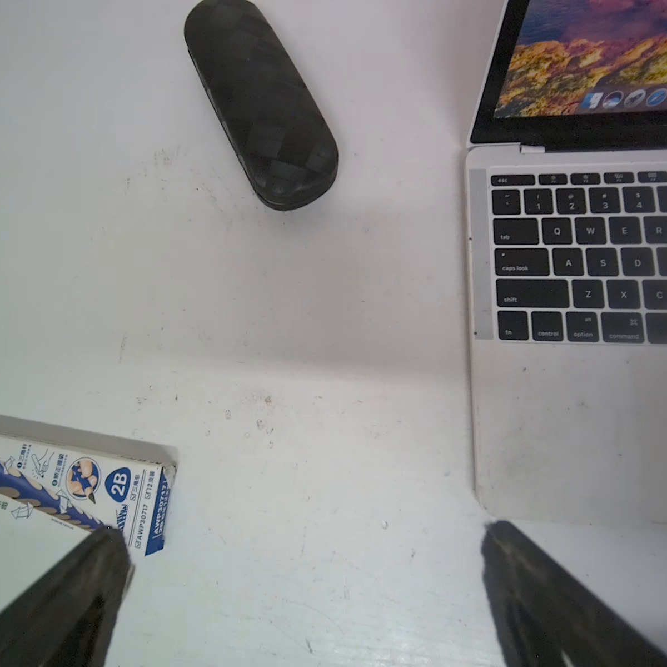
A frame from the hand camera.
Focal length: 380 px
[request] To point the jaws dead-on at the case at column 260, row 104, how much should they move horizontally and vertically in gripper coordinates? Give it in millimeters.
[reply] 28 millimetres left and 99 millimetres up.
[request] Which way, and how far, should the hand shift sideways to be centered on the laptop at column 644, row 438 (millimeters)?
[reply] 186 millimetres right.
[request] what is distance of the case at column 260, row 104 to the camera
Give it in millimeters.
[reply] 241 millimetres.
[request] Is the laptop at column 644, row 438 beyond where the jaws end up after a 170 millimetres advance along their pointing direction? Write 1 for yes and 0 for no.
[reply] 0
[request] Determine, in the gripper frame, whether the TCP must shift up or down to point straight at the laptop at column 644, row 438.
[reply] Down.
